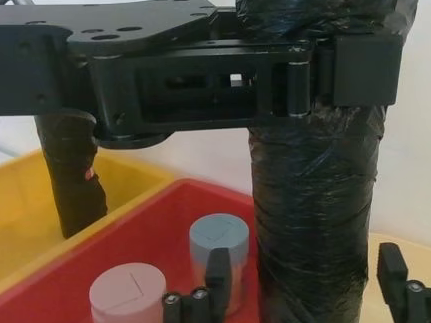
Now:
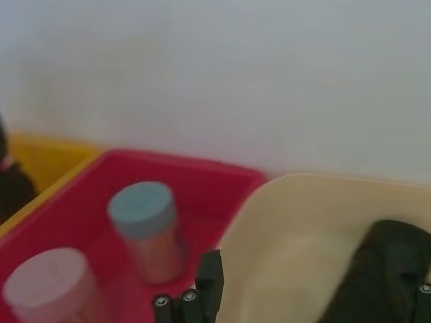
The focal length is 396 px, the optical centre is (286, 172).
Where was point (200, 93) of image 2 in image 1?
hidden
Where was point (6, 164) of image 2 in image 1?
[90, 173]
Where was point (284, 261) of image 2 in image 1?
hidden
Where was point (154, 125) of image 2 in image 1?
[233, 162]
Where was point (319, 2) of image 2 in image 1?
[425, 76]
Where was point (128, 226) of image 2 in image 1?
[205, 253]
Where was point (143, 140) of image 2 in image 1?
[218, 175]
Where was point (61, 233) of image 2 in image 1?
[129, 249]
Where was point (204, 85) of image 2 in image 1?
hidden
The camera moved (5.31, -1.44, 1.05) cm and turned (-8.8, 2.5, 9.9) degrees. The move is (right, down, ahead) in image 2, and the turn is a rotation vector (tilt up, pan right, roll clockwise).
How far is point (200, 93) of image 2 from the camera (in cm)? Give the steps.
Match in image 1: hidden, so can't triangulate
Depth by eye ≈ 36.0 cm
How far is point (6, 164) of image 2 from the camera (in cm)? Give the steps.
Match in image 1: (90, 173)
Lens distortion: small
Corrected for the turn = (90, 173) rotated by (8.8, -2.5, -9.9) degrees = (65, 148)
Parallax in x = 65 - 6 = 59 px
Pixels from centre = 65 - 286 = -221 px
Depth = (focal length · move right - pixels from centre · move ahead) / parallax = (396 · 5.31 - (-221) · 1.05) / 59 = (2102.76 - (-232.05)) / 59 = 2334.81 / 59 = 39.6 cm
